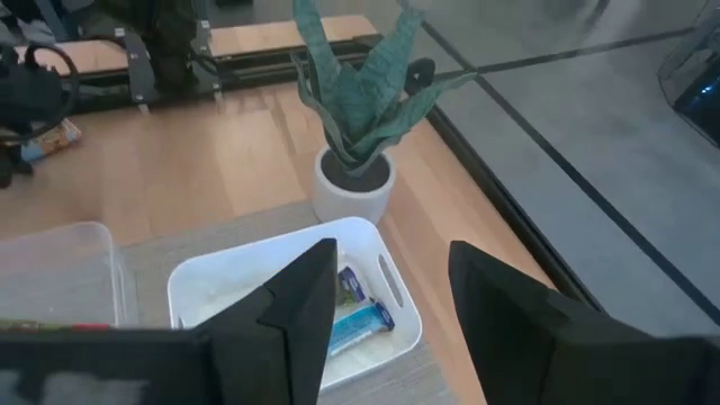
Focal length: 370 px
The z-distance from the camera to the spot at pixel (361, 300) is 381 mm.
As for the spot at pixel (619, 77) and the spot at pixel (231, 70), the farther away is the spot at pixel (619, 77).
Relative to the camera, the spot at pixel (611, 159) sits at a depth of 2043 mm.
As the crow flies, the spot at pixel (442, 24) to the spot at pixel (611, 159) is 1597 mm.
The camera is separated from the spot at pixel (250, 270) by 370 mm.
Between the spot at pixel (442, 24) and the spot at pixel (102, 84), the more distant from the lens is the spot at pixel (442, 24).
